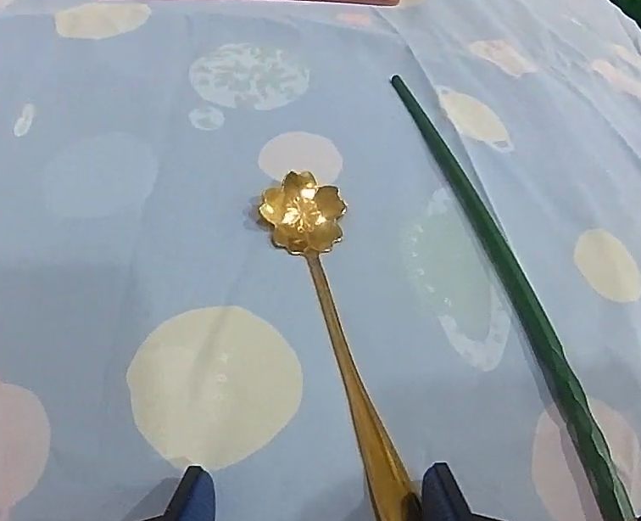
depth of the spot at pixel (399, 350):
0.148 m
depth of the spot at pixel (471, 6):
0.318 m
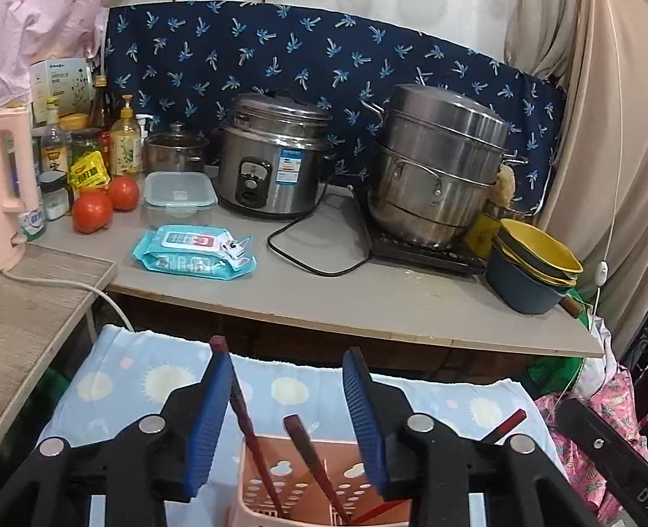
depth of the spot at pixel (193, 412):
0.081 m
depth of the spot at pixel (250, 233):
0.703 m
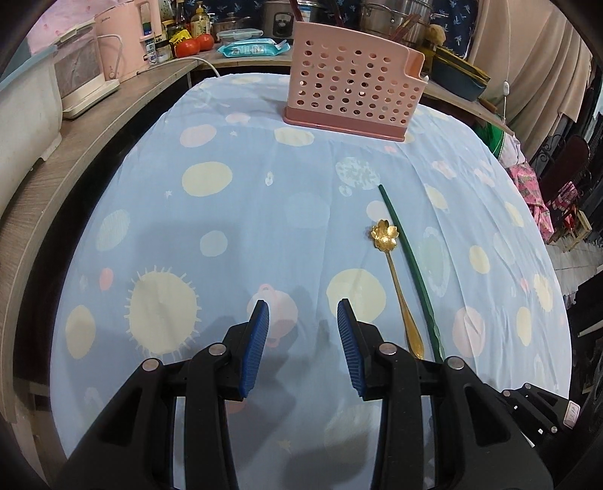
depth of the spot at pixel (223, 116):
0.276 m
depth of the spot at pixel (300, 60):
0.212 m
